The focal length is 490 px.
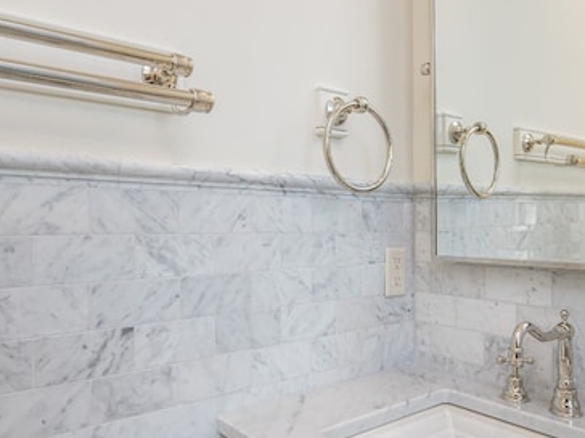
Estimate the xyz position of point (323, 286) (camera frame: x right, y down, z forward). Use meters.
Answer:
(0.07, 0.15, 1.05)

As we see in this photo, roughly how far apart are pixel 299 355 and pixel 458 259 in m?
0.41

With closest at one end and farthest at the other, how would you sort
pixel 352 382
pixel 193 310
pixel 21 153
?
1. pixel 21 153
2. pixel 193 310
3. pixel 352 382

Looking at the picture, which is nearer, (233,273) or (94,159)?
(94,159)

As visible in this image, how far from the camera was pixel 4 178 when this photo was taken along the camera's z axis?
0.72 meters

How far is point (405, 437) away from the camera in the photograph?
2.92ft

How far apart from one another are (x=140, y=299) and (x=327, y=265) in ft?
1.31

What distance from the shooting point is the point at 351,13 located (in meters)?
1.14

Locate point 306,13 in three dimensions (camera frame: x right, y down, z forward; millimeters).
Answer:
(30, -426, 1061)

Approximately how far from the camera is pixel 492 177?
1103 mm

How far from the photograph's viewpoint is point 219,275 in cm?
91

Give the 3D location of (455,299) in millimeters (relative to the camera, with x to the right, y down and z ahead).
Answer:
(377, 187, 1119)

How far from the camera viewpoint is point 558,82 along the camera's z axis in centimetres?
100

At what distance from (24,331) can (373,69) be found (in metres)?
0.90

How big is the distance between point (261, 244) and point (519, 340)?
521 millimetres

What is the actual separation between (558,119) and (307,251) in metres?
0.58

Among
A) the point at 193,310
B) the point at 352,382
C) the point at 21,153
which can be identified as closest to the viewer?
the point at 21,153

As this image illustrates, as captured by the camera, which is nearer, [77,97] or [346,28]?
[77,97]

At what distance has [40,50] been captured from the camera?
0.77 metres

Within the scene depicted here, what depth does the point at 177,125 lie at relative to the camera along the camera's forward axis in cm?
88

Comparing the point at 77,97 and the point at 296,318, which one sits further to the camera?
the point at 296,318

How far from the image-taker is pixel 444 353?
3.70ft

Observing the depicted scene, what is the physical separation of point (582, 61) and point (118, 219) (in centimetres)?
91
